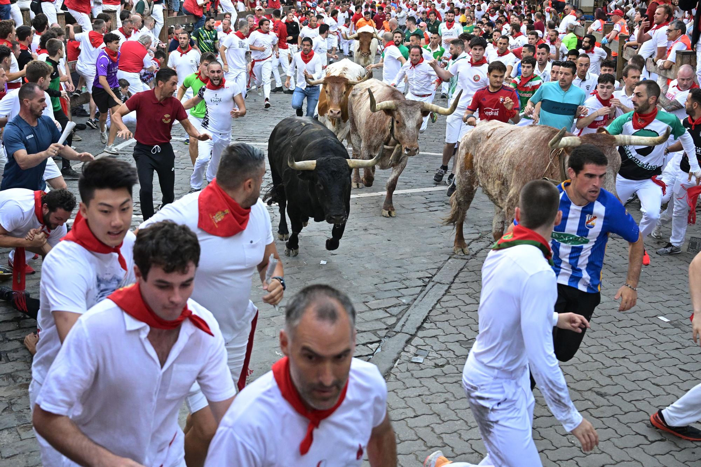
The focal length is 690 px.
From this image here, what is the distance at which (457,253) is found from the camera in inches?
354

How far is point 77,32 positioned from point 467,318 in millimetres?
14167

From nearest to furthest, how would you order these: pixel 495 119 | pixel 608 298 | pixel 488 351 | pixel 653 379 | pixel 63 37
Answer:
pixel 488 351
pixel 653 379
pixel 608 298
pixel 495 119
pixel 63 37

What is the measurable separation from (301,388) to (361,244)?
6848 millimetres

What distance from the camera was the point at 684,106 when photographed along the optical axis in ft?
32.3

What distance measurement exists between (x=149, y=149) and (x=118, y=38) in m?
6.66

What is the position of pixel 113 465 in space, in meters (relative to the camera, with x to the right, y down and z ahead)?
(-0.88, 0.86, 2.56)

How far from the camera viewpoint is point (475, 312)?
24.1 feet

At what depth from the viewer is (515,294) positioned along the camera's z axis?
148 inches

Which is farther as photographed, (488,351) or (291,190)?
(291,190)

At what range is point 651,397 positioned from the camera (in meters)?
5.77

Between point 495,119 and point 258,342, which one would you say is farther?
point 495,119

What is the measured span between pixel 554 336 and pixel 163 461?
3.07 m

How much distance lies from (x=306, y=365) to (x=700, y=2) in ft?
39.2

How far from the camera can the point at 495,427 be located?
3844 mm

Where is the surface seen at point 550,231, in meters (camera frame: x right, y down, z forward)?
(1.15, -0.01, 3.97)

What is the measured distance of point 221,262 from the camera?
427 centimetres

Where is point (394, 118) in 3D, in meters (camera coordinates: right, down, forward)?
(0.69, -1.79, 10.81)

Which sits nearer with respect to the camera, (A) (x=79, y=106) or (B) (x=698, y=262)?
(B) (x=698, y=262)

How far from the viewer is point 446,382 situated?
5910 mm

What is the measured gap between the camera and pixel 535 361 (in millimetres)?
3602

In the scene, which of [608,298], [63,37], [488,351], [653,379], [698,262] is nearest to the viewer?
[488,351]

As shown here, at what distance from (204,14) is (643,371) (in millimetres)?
23402
